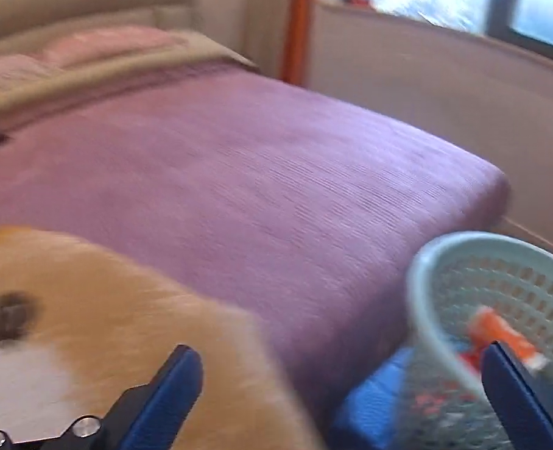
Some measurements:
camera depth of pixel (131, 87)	144.1 centimeters
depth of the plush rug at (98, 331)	23.4 centimeters
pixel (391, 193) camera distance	81.7 centimeters
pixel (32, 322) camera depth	23.2 centimeters
